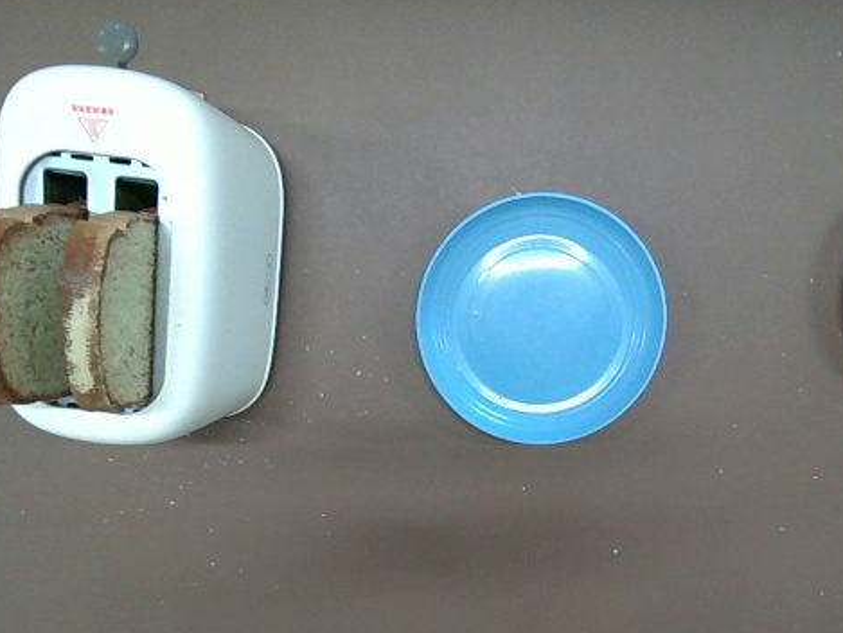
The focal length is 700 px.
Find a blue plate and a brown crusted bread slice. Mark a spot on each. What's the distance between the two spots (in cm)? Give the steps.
Blue plate: pixel (543, 295), depth ≈ 56.5 cm
Brown crusted bread slice: pixel (8, 250), depth ≈ 34.5 cm
Offset in the image plane ≈ 29.0 cm
Depth offset = 56.5 - 34.5 = 22.0 cm
Straight-line distance = √(offset in the image plane² + depth offset²) = √(29.0² + 22.0²) = 36.4 cm
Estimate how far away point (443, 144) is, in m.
0.549
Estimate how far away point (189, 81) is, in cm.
53.9
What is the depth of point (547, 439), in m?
0.567
